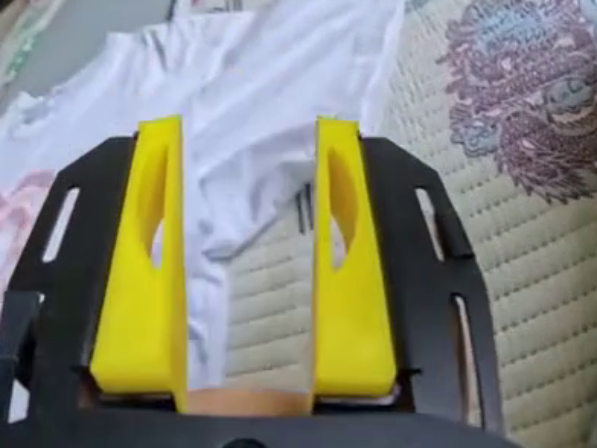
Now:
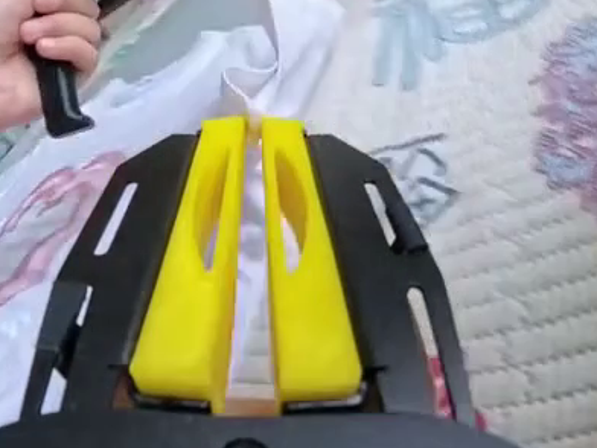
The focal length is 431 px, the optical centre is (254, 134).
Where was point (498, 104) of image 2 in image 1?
[412, 84]
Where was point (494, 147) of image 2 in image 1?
[413, 124]
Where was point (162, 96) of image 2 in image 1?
[77, 107]
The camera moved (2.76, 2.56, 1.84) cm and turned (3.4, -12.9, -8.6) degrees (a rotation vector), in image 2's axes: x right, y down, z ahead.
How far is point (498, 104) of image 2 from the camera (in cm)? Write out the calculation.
Match in image 1: (412, 84)
Lens distortion: too large to triangulate
Estimated depth ≈ 29.0 cm
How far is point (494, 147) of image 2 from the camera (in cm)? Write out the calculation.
Match in image 1: (413, 124)
Lens distortion: too large to triangulate
Estimated depth ≈ 26.7 cm
